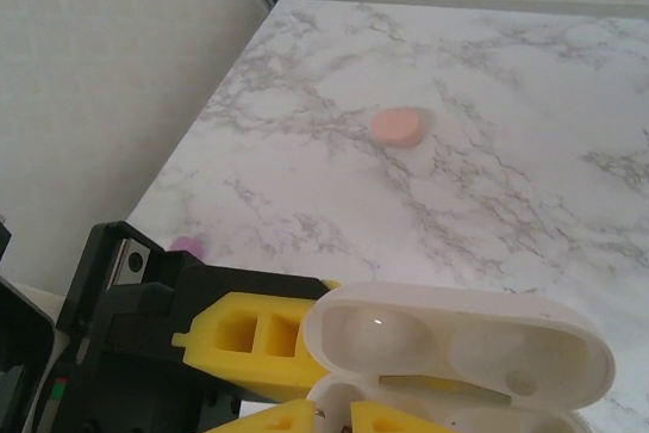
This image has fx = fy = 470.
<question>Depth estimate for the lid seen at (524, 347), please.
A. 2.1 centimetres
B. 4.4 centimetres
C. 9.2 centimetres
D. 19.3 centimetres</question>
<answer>C</answer>
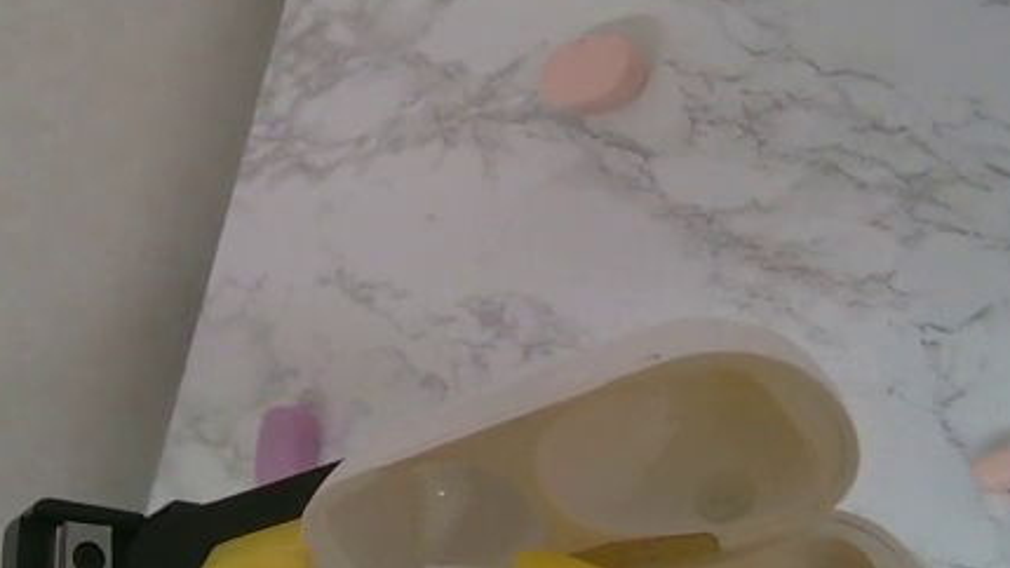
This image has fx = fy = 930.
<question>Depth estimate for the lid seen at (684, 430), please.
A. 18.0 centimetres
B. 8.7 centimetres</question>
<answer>B</answer>
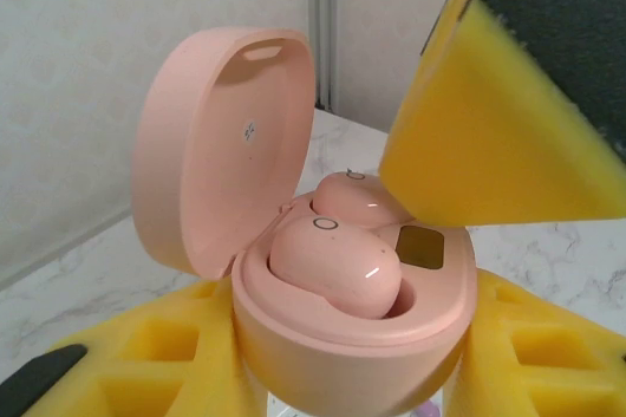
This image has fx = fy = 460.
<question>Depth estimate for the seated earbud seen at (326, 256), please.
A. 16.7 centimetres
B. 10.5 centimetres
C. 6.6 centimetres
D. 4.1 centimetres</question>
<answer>C</answer>
